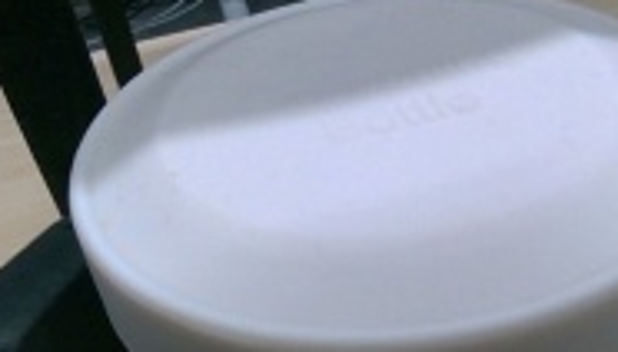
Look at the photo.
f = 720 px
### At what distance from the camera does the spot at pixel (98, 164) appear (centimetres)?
I'd say 7.6 cm.

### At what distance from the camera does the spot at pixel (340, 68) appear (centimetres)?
I'd say 8.5 cm.

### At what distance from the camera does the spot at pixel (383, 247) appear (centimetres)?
I'd say 6.2 cm.

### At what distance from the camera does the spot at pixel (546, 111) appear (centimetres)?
I'd say 7.4 cm.

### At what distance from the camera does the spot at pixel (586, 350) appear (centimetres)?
I'd say 5.8 cm.

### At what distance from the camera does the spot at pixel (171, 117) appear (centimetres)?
I'd say 8.1 cm.

